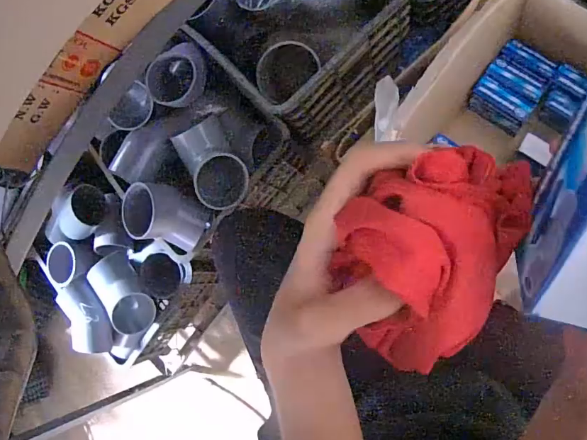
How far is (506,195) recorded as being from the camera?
0.19 meters

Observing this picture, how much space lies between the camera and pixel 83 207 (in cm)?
77.2

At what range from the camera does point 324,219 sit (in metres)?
0.21

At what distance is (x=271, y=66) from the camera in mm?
776

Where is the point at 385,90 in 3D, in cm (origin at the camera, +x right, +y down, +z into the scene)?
(15.0, -22.5, 72.4)

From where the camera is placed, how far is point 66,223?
885 mm

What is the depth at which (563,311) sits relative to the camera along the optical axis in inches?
6.29

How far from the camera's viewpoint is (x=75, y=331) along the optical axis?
2.641 ft

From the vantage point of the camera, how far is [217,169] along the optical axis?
0.76m

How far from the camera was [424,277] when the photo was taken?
17.2cm
